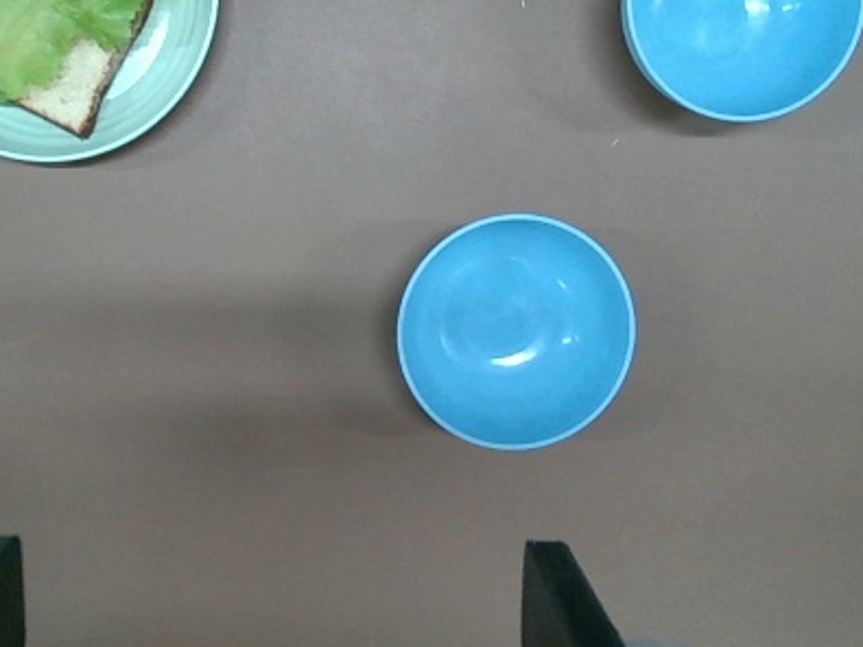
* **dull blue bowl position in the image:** [516, 333]
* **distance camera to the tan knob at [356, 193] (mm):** Not in view
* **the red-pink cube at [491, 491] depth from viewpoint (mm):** Not found
